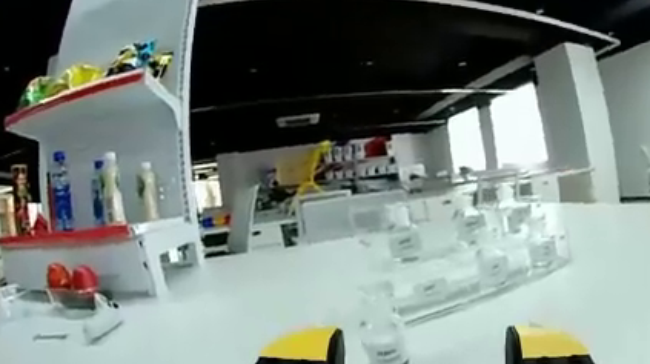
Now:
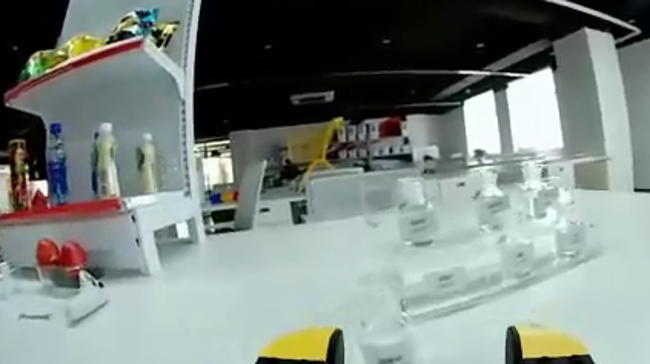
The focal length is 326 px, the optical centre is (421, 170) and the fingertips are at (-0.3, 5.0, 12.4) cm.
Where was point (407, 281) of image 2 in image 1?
[397, 293]
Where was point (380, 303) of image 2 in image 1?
[375, 308]
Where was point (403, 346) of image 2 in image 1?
[397, 341]
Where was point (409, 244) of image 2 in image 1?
[398, 261]
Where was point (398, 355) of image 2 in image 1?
[393, 349]
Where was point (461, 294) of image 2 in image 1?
[444, 302]
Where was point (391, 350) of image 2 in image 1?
[386, 346]
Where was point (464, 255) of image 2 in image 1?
[446, 268]
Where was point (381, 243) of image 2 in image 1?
[373, 260]
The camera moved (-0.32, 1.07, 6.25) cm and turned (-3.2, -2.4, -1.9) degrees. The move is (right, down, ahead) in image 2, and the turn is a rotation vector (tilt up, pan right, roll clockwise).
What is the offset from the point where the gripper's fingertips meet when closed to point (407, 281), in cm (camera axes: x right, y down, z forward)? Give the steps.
In image 1: (397, 293)
Lens distortion: too large to triangulate
Estimated depth ≈ 34.0 cm
Right of the camera ≈ -1.5 cm
Down from the camera ≈ 12.1 cm
From the fingertips = (right, down, depth) − fingertips = (-1.5, 12.1, 34.0) − (-0.3, 5.0, 12.4) = (-1.2, 7.1, 21.6) cm
Between the fingers? no
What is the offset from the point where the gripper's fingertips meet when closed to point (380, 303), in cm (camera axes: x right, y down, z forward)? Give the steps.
In image 1: (375, 308)
Lens distortion: too large to triangulate
Estimated depth ≈ 21.4 cm
Right of the camera ≈ -2.9 cm
Down from the camera ≈ 9.3 cm
From the fingertips = (right, down, depth) − fingertips = (-2.9, 9.3, 21.4) − (-0.3, 5.0, 12.4) = (-2.6, 4.3, 9.0) cm
Between the fingers? no
